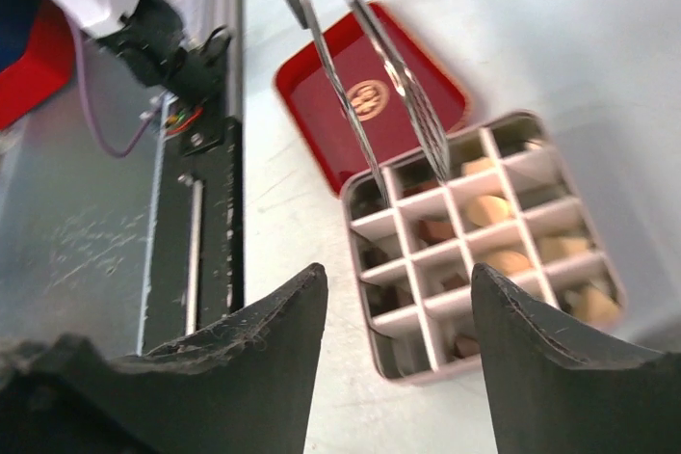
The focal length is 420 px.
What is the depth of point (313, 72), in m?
0.529
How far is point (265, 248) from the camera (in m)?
0.456
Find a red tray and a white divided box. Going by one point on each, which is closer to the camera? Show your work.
Red tray: at (301, 80), depth ≈ 53.1 cm
White divided box: at (414, 261), depth ≈ 33.2 cm
Compare the depths: 33.2 < 53.1
Answer: white divided box
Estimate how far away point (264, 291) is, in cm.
43.6
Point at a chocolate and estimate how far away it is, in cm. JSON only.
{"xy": [433, 231], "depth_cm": 36.2}
